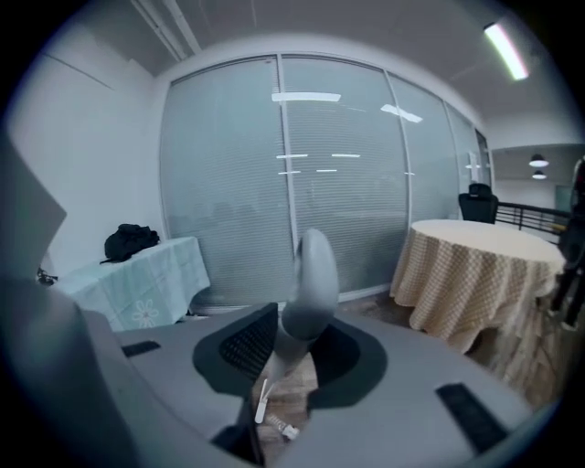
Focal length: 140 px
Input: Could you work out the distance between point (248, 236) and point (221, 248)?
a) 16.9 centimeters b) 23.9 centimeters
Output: b) 23.9 centimeters
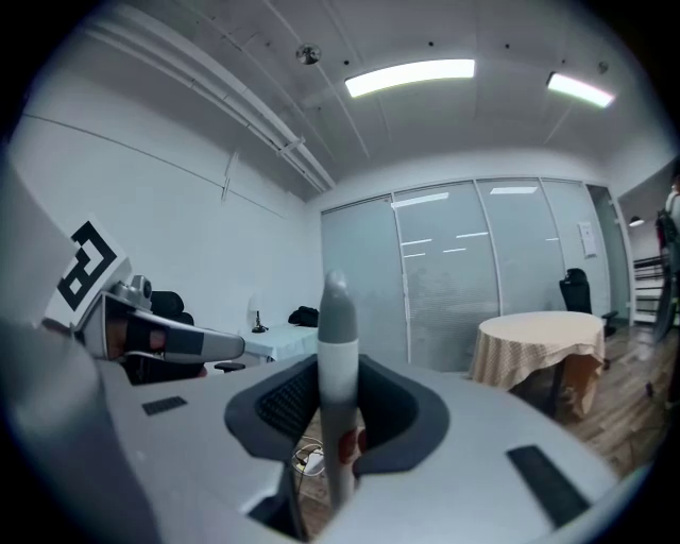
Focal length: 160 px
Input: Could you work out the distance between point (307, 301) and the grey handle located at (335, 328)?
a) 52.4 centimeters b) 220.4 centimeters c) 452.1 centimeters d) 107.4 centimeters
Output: b) 220.4 centimeters
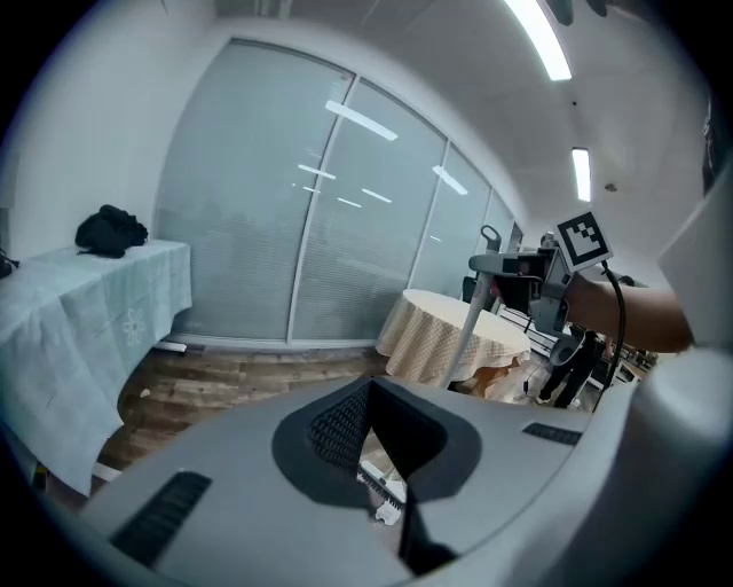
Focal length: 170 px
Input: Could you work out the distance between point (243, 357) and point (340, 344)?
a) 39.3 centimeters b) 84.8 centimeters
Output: b) 84.8 centimeters
